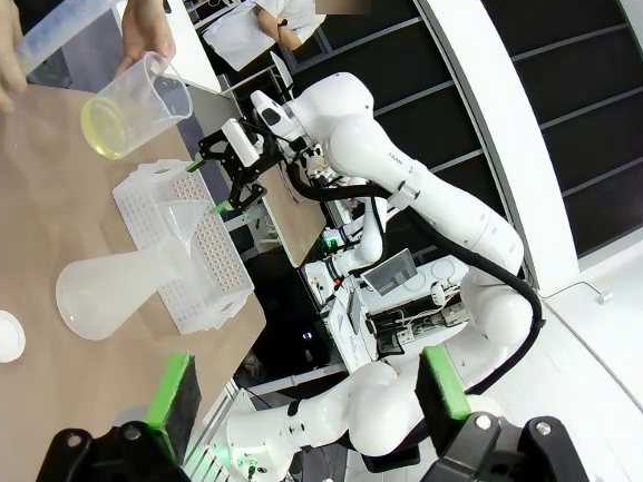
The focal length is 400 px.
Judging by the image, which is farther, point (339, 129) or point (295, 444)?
point (295, 444)

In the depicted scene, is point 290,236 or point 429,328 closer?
point 290,236

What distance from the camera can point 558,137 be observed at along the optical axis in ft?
13.10

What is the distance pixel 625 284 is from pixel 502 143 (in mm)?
2198

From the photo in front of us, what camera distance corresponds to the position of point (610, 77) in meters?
3.68

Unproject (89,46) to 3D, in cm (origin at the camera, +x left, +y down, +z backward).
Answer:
(143.4, -123.0, -201.8)

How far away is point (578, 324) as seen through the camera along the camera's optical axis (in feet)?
11.70

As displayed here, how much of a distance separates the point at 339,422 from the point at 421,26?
4.35m

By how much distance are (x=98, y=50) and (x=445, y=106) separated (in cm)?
351.3

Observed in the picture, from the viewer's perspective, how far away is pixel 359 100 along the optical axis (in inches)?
25.37

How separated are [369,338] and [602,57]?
14.158 ft

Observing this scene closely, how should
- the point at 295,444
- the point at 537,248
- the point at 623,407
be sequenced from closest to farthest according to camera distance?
the point at 295,444 → the point at 623,407 → the point at 537,248

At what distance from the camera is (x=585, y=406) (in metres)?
2.58

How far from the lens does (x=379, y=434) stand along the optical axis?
2.207 ft

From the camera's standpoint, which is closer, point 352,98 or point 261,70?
point 352,98

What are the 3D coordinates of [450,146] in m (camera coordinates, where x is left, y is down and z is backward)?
(-1.463, -1.071, -4.322)

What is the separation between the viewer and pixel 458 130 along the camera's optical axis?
4.26 metres

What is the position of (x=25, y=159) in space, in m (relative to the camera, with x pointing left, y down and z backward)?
(0.387, -0.109, -0.420)

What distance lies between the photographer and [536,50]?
373.0 cm

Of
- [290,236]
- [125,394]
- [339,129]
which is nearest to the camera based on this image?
[125,394]

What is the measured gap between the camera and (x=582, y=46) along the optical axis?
11.907ft

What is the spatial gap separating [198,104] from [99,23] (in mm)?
1425

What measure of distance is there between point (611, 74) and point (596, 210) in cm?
171.2
